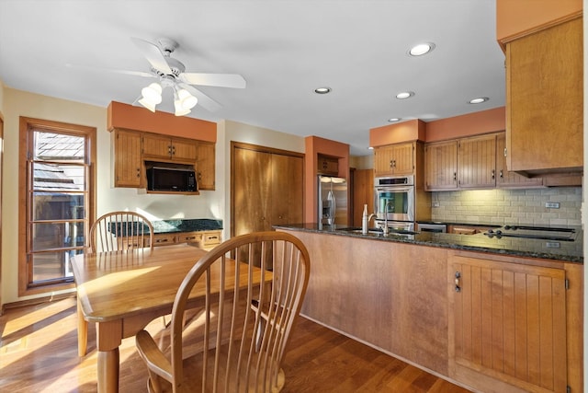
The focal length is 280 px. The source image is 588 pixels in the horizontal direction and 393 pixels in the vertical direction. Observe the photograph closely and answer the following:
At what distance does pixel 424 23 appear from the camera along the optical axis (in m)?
1.88

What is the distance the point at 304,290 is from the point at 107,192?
340 cm

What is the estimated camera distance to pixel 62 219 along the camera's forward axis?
3303 mm

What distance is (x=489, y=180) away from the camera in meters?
3.80

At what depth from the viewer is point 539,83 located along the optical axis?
1501 millimetres

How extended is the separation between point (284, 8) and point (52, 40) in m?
1.78

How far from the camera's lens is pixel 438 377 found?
1.83 metres

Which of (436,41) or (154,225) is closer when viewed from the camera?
(436,41)

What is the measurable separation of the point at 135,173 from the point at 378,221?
3.59 metres

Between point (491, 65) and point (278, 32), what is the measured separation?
1918 millimetres

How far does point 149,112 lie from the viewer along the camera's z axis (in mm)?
3619

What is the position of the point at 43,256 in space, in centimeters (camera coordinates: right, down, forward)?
(-290, 69, 322)

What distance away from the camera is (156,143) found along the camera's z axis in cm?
368

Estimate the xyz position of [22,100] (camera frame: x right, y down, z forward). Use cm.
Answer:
(-295, -104, 302)

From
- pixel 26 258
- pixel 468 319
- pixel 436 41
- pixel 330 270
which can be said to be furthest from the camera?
pixel 26 258

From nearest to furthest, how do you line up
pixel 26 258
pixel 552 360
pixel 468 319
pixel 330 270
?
pixel 552 360
pixel 468 319
pixel 330 270
pixel 26 258

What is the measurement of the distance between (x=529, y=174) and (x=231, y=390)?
2175 millimetres

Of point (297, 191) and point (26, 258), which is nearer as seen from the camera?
point (26, 258)

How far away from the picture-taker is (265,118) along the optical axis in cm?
409

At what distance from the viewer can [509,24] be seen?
1.57m

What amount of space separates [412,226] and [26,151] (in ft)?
16.4

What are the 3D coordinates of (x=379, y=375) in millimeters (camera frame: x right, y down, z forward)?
(574, 1197, 1857)

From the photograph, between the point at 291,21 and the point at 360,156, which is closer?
the point at 291,21
